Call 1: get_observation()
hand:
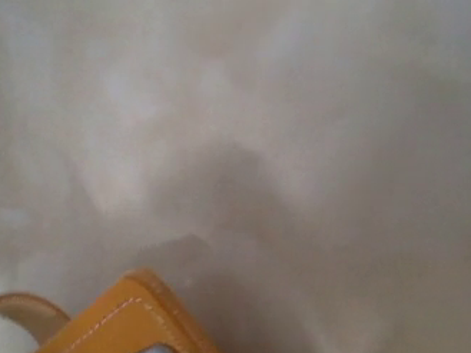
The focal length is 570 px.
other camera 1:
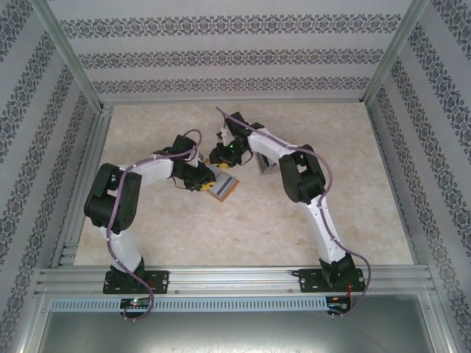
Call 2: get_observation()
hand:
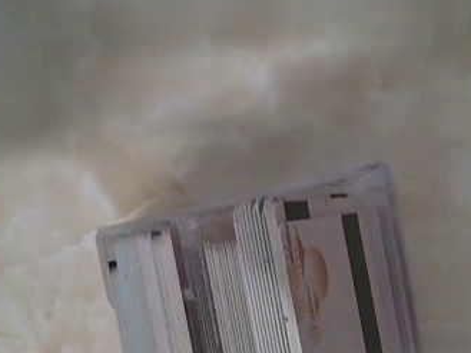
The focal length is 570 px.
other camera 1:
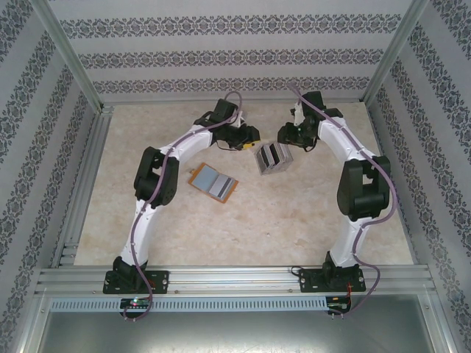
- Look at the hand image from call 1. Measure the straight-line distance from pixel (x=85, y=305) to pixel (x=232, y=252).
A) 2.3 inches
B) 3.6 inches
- A
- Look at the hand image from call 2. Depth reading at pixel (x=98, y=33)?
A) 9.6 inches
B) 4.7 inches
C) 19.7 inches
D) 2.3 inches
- A
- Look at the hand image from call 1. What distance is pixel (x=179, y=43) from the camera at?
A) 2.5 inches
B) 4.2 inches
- B
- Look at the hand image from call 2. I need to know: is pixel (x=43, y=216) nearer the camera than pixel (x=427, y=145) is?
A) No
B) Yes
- A
